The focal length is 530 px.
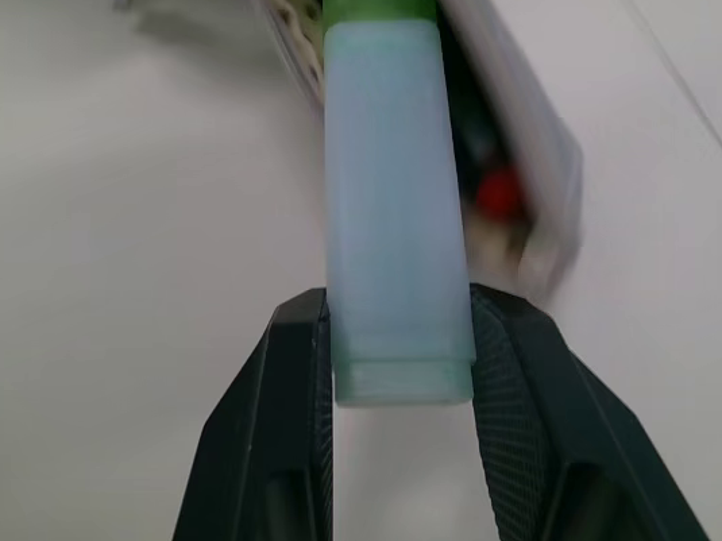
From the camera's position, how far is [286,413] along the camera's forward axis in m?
0.064

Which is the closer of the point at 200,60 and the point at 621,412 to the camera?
the point at 621,412

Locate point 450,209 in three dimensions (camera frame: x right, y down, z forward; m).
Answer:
(0.015, -0.011, 0.093)

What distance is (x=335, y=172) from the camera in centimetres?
9.5

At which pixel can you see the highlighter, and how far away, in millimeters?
[392,200], 92 millimeters

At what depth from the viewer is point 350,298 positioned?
0.087m

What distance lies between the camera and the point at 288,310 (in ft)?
0.266

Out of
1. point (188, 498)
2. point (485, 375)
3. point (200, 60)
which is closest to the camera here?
point (188, 498)

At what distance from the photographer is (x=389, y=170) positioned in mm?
94

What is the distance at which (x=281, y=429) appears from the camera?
0.203 feet

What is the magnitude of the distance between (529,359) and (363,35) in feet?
0.226

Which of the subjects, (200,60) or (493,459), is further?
(200,60)

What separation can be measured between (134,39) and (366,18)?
11.0 cm

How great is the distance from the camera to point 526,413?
0.065 m

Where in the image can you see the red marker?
(497, 194)

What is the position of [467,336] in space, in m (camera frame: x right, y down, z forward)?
(0.017, 0.011, 0.086)

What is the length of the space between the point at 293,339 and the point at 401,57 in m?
0.060

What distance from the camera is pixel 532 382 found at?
66mm
